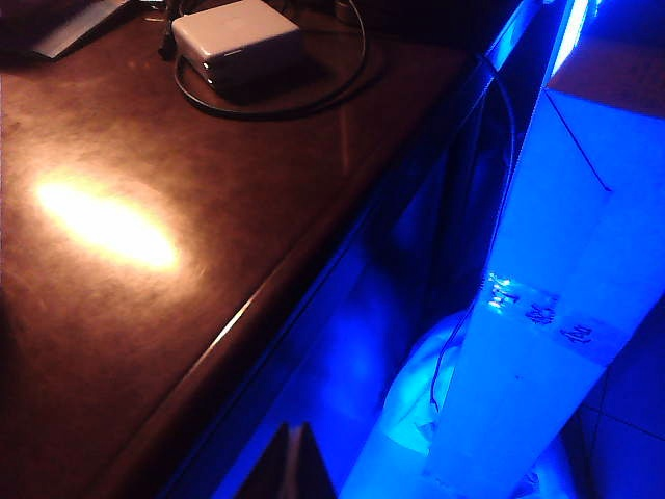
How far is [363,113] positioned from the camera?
1.088 ft

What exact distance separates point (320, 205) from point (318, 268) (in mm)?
42

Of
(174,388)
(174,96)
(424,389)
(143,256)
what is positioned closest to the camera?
(174,388)

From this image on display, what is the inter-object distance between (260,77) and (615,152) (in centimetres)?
25.1

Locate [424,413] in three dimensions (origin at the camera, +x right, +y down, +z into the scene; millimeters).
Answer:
(154, 297, 851)

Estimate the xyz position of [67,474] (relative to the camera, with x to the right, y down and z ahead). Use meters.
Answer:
(-0.096, 0.080, 0.168)

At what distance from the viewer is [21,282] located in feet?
0.76

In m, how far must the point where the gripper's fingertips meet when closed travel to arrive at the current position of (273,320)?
0.12

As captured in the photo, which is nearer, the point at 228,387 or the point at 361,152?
the point at 228,387

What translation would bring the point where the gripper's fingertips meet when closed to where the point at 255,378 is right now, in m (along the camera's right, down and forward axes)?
(-0.028, 0.021, 0.116)

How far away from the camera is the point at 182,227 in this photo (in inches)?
10.09

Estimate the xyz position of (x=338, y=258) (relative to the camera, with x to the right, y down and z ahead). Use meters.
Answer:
(0.000, 0.006, 0.258)

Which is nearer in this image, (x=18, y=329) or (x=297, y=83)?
(x=18, y=329)

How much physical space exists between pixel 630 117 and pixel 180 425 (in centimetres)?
27.6

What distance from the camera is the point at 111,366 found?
0.649ft

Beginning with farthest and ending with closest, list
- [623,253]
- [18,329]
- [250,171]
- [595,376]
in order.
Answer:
1. [595,376]
2. [623,253]
3. [250,171]
4. [18,329]

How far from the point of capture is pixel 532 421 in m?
0.50

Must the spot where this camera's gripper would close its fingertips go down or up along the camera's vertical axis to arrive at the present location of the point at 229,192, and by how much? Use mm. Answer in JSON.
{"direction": "up", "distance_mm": 69}

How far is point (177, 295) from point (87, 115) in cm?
19.7

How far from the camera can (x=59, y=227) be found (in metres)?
0.26

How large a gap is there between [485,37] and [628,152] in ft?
0.61

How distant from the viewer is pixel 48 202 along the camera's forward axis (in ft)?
0.90

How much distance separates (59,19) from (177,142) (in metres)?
0.25

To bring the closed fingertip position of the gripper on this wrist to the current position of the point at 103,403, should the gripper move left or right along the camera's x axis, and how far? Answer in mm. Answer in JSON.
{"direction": "left", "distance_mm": 83}

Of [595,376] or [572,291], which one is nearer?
[572,291]

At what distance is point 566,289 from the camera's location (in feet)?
1.20

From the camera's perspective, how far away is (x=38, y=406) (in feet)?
0.61
